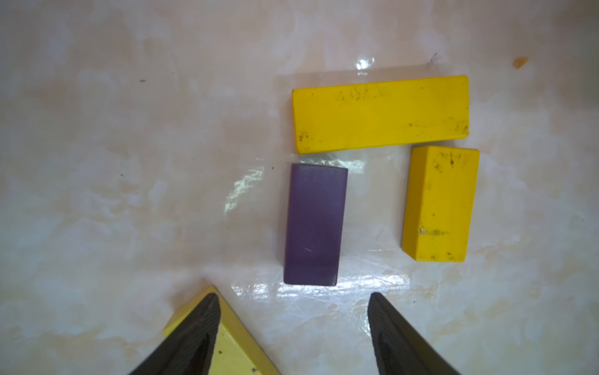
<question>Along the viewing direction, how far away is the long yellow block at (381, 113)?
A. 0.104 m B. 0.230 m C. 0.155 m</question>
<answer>A</answer>
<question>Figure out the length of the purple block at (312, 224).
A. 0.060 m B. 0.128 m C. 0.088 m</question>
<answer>A</answer>
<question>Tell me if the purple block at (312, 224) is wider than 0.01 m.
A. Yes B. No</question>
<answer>A</answer>
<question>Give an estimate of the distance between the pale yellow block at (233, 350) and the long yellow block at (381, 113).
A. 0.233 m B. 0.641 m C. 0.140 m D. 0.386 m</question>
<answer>C</answer>
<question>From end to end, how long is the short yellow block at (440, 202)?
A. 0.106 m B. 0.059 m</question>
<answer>B</answer>
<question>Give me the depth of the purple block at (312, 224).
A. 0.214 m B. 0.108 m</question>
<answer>B</answer>
